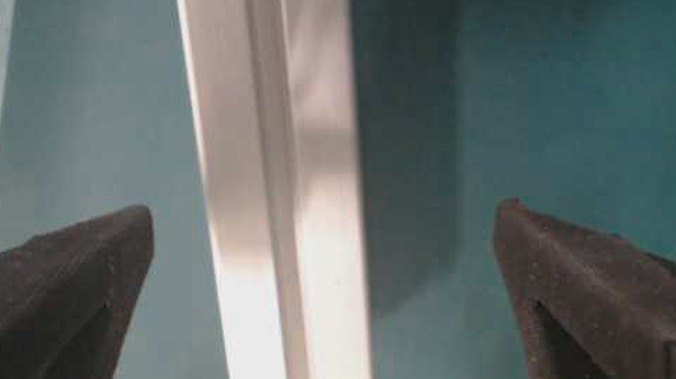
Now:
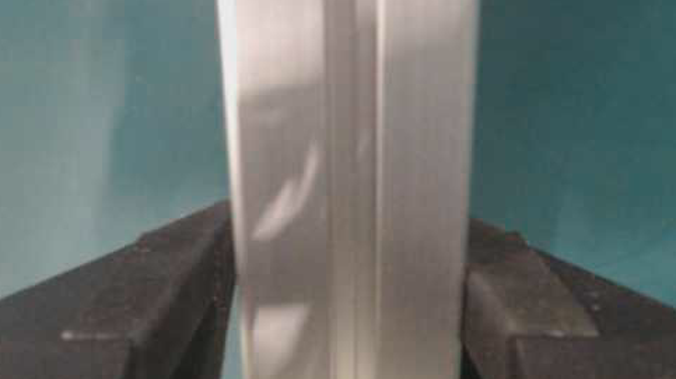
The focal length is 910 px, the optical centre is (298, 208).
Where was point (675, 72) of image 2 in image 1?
[557, 3]
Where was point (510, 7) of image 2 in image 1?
out of view
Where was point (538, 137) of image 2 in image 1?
[452, 62]
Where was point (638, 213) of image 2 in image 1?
[540, 121]
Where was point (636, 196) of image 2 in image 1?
[536, 107]
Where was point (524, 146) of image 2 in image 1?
[442, 69]
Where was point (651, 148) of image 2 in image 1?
[545, 67]
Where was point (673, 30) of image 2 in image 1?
out of view
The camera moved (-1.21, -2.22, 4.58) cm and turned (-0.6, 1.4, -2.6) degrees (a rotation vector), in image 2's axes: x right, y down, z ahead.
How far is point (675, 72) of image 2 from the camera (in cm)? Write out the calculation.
Match in image 1: (557, 3)
Lens distortion: small
Without the rotation = (557, 3) rotated by (0.6, -1.4, 2.6) degrees = (543, 6)
Parallax in x = 543 - 675 = -132 px
Pixels from centre = 543 - 298 = 245 px
Depth = (focal length · move right - pixels from centre · move ahead) / parallax = (910 · (-1.21) - 245 · 4.58) / (-132) = (-1101.1 - 1122.1) / (-132) = -2223.2 / (-132) = 16.8 cm
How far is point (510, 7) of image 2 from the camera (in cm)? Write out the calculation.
Match in image 1: out of view, so can't triangulate
Depth by eye ≈ 16.1 cm
